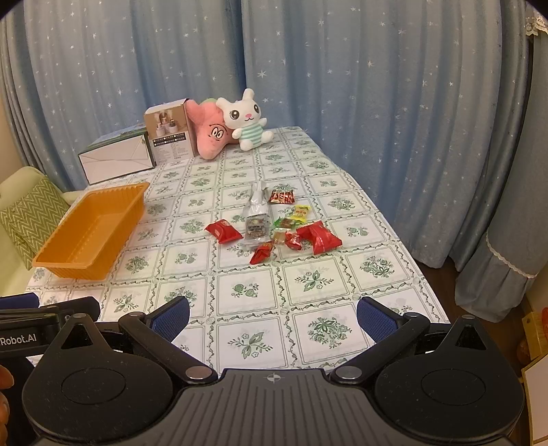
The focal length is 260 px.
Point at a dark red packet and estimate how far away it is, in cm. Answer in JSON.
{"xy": [263, 251], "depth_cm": 39.3}
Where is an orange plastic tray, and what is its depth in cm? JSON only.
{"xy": [82, 248], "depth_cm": 47.2}
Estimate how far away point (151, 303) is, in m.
0.356
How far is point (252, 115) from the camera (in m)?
0.699
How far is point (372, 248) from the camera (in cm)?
40.2
